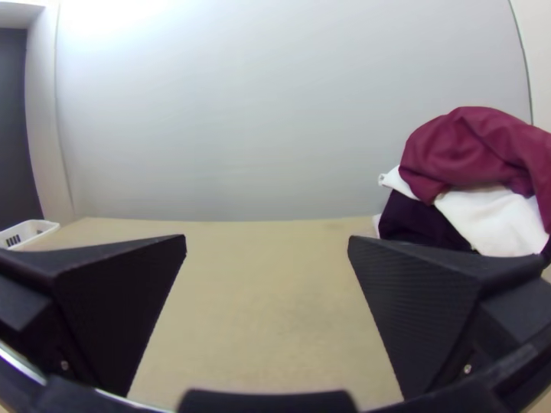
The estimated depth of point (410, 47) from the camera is 19in.
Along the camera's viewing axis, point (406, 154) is 14in out.
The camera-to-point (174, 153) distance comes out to 30in.
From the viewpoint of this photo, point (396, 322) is 3in away.
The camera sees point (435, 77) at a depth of 20in.
